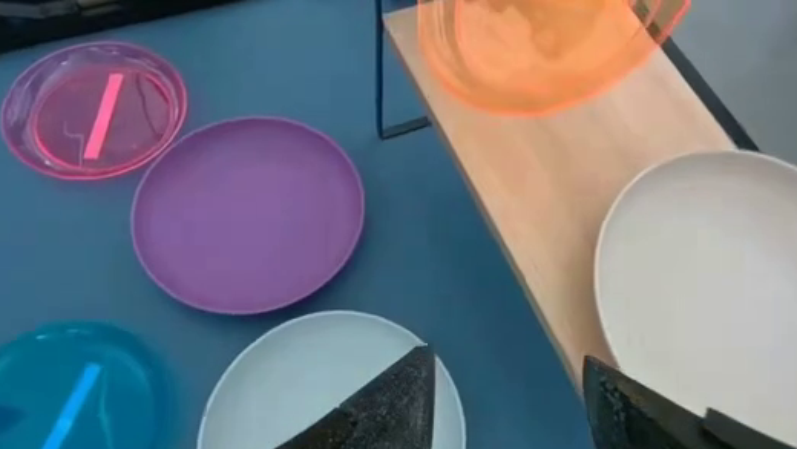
sideways offset of the beige plate at [760, 291] from fingertips (inches; positive means right) ... 7.3
remaining end effector advance to the beige plate at [760, 291] (inches) ... 7.8
